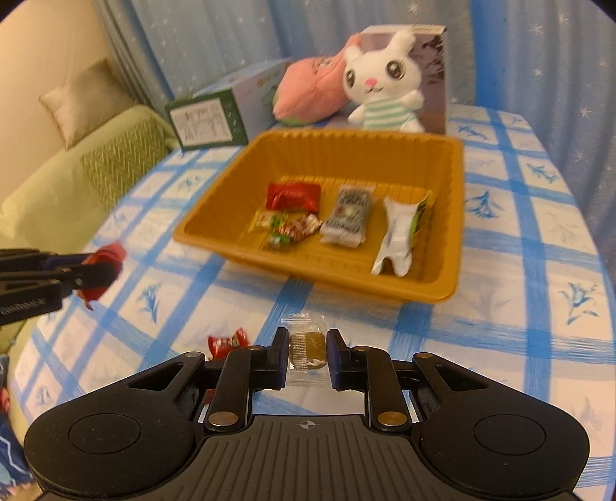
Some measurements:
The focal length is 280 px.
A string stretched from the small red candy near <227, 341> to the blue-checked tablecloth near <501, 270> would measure 270 mm.
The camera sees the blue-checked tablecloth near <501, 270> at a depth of 239 mm.
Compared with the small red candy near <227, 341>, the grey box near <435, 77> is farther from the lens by 100 mm.
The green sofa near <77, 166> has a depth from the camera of 936 mm.
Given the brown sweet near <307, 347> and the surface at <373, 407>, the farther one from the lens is the brown sweet near <307, 347>.
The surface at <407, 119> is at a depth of 349 mm.
